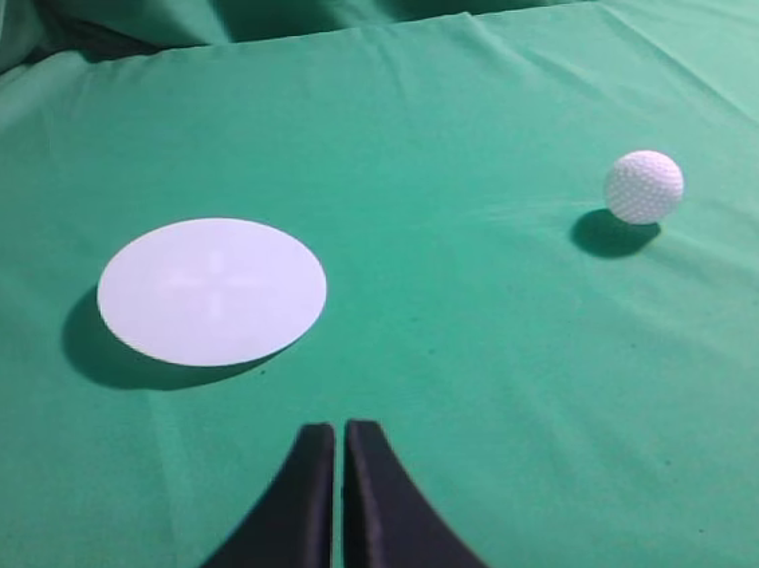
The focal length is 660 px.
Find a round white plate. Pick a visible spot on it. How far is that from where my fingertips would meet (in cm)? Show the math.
Where the fingertips would meet: at (342, 472), depth ≈ 12.0 cm
Round white plate: at (212, 290), depth ≈ 35.0 cm
Forward = object depth − fingertip depth = 35.0 − 12.0 = 23.0 cm
Right of the fingertips ≈ -6.5 cm
Down from the fingertips ≈ -3.7 cm
Straight-line distance = √(forward² + right² + down²) = √(23.0² + (-6.5)² + (-3.7)²) = 24.2 cm
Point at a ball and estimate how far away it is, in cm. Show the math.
Position in the image: (645, 185)
Edge pixels: (644, 150), (644, 225)
Apparent span = 225 − 150 = 75 px
Actual span ≈ 4.0 cm
Depth = focal length × actual span / apparent span = 660 × 4.0 / 75 = 35.2 cm
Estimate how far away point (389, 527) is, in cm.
8.2
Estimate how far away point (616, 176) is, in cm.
36.1
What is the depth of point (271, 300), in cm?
34.5
